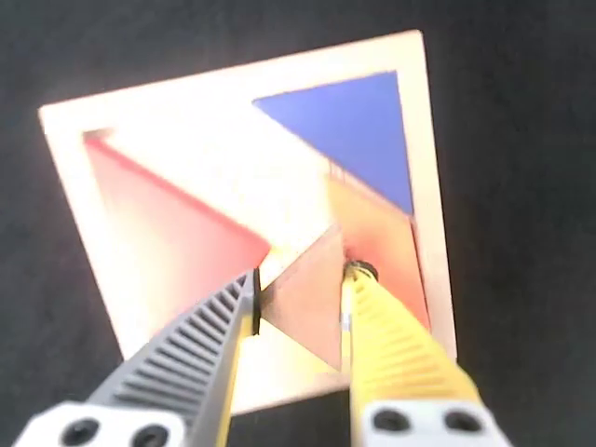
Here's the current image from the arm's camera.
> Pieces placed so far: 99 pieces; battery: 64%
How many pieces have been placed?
99 pieces
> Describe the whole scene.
A pale square tray with flat geometric pieces, including a blue triangle and a reddish one, sits tilted on a dark surface. Two gripper fingers with ridged sides reach in from the bottom. Bright light washes out much of the tray.
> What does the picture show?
A robot gripper reaches over a pale square tray of colourful geometric puzzle pieces on a dark surface.
> Which has the lower depth value, the red triangle at x=167, y=224 or the point at x=305, y=315?
the point at x=305, y=315
> Camera distance of the spot at pixel x=358, y=106?
approximately 0.131 metres
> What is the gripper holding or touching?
Its fingertips are at a small pinkish-tan piece in the tray, though it's unclear whether it is gripped.
